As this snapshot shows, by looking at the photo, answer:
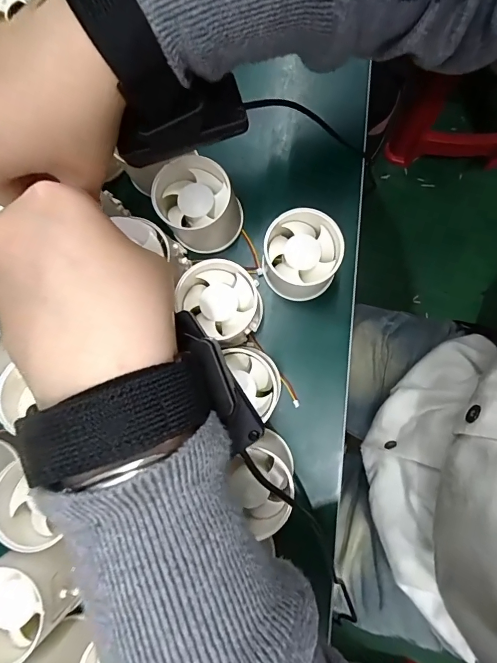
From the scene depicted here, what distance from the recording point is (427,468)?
0.357 metres

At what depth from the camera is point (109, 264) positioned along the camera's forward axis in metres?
0.145

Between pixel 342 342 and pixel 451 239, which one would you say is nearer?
pixel 342 342

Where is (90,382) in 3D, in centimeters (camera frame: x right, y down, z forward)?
(-4.8, 1.4, 13.2)

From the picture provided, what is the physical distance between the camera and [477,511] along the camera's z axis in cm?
20.9

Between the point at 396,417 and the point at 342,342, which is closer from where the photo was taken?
the point at 342,342

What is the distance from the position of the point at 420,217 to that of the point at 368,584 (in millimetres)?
929

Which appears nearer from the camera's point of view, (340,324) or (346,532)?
(340,324)

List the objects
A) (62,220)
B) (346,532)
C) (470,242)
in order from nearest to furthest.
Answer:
(62,220), (346,532), (470,242)

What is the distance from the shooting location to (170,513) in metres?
0.131

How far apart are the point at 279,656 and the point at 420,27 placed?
273mm

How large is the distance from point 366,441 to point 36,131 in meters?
0.386

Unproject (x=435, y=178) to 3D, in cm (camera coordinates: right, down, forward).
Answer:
(54.0, -44.2, 101.2)

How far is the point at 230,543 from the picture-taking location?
14.4 centimetres

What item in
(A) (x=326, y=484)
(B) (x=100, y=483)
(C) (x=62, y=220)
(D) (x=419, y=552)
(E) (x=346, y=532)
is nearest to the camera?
(B) (x=100, y=483)

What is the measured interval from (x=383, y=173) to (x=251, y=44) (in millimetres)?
1010

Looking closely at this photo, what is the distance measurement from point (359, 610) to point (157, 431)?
0.439 m

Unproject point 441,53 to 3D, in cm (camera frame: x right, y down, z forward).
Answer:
(11.0, -15.8, 19.2)

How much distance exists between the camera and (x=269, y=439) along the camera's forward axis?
0.278 m

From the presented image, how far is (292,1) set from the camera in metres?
0.155

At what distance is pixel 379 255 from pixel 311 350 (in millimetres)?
844

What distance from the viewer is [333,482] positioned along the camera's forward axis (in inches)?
11.52

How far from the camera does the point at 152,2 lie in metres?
0.143
